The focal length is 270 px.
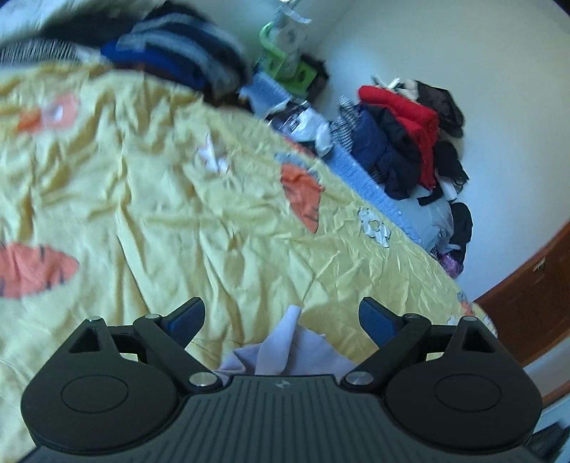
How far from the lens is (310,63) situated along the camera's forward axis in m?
1.93

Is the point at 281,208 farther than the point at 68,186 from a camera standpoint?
Yes

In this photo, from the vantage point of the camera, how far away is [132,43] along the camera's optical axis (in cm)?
35.0

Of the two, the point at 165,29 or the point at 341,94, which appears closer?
the point at 165,29

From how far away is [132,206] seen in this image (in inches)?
8.67

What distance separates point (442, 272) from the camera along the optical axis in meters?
0.60

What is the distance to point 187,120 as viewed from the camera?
0.36 metres

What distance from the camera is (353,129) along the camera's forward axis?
1.30 m

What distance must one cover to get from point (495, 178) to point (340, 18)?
200.4 cm

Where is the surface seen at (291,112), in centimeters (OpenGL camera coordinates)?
(2.4, 31.2, -61.7)

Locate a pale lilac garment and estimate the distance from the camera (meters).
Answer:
[285, 350], 0.197 meters

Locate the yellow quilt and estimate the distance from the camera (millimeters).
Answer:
[178, 199], 254 millimeters

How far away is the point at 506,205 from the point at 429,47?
1389mm

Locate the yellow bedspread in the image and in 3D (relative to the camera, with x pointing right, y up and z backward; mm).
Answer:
[149,199], at (-128, 35, -234)

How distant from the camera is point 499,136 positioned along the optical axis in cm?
135.5

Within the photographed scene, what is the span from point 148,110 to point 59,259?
25.1 cm

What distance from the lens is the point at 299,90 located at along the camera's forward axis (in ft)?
6.11

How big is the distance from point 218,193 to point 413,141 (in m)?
1.26

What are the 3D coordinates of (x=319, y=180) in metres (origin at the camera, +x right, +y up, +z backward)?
(0.072, 0.106, -0.492)

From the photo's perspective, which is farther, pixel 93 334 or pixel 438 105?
pixel 438 105
